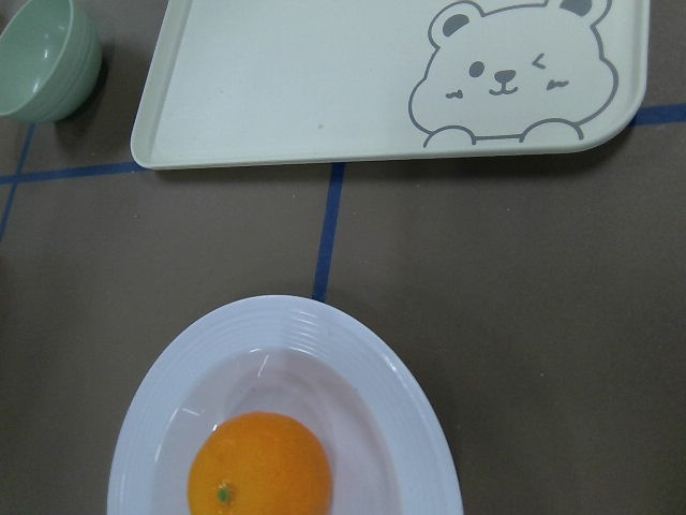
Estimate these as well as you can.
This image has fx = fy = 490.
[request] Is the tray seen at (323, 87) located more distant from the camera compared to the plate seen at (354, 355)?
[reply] Yep
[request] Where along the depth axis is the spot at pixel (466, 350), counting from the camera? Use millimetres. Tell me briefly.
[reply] The spot at pixel (466, 350) appears at a camera distance of 261 mm.
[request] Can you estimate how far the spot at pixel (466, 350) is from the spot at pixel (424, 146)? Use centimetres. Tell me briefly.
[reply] Straight-line distance, the spot at pixel (424, 146) to the spot at pixel (466, 350): 12 cm.
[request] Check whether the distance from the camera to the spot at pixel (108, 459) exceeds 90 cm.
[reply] Nope
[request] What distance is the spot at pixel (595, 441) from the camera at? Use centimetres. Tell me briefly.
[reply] In this image, the depth of the spot at pixel (595, 441) is roughly 22 cm.
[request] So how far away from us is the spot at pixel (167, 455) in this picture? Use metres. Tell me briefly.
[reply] The range from the camera to the spot at pixel (167, 455) is 0.30 m.
